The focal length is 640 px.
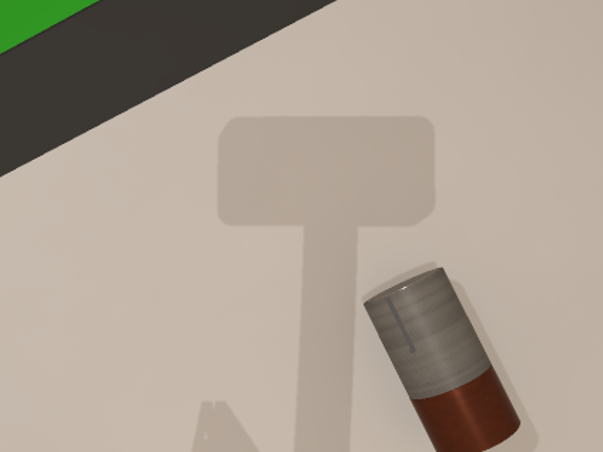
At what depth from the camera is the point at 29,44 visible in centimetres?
21.2

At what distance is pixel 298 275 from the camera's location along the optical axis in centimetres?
20.8

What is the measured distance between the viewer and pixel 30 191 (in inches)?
8.13

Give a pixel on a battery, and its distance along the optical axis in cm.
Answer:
(442,365), 18.2 cm

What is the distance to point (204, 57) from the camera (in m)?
0.215

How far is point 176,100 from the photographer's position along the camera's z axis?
0.212 m

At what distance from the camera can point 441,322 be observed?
0.183 metres

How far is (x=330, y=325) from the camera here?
0.207 m
